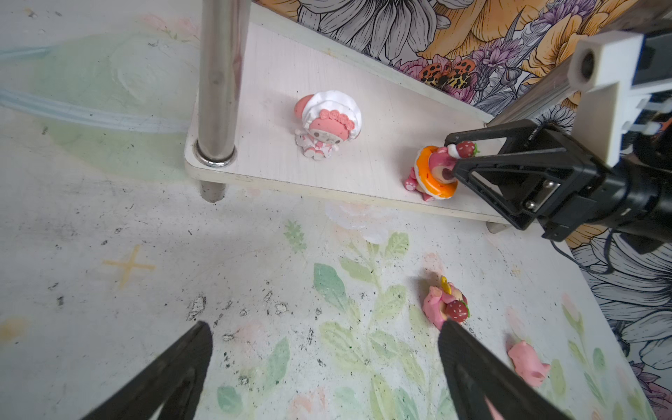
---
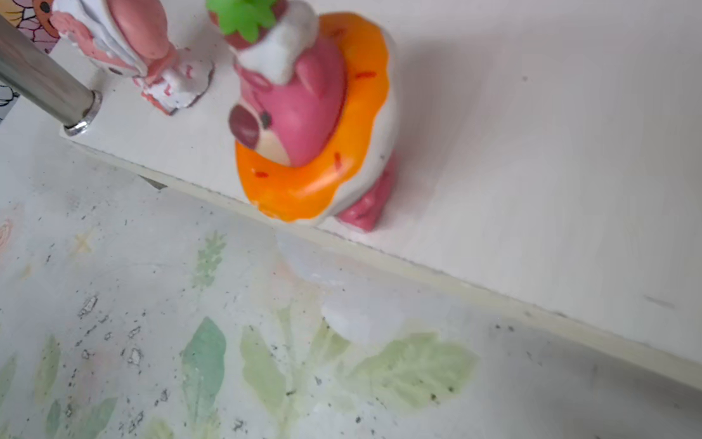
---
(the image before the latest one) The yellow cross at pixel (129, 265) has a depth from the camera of 7in.
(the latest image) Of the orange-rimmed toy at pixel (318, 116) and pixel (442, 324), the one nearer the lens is the orange-rimmed toy at pixel (318, 116).
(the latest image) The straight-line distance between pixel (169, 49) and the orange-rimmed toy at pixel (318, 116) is 5in.
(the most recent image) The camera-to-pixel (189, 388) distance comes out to 9in.
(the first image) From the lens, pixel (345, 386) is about 8in away.
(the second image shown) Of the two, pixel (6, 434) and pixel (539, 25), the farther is pixel (6, 434).
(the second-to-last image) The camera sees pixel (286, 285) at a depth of 9in.
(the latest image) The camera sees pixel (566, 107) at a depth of 5in.
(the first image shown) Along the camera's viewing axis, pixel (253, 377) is 7in out.
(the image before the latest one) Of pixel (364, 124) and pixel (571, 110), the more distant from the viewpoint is pixel (571, 110).
